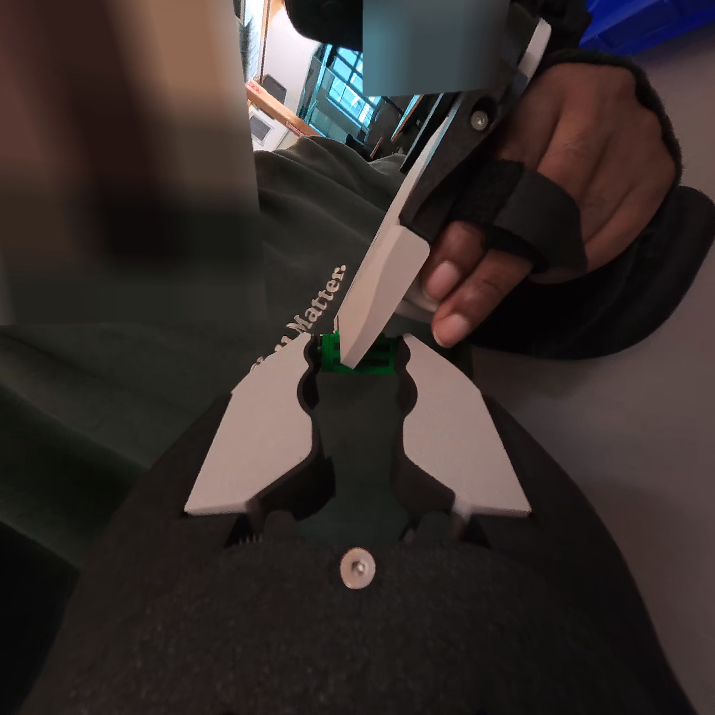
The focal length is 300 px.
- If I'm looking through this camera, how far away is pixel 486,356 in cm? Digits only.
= 27.9
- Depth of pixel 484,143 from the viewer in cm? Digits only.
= 9.7
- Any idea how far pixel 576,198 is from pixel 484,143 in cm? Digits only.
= 4.0
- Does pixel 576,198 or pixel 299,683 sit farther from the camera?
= pixel 576,198
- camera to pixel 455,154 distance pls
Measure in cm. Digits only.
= 9.1
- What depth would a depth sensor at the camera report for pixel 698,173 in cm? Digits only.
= 19.2
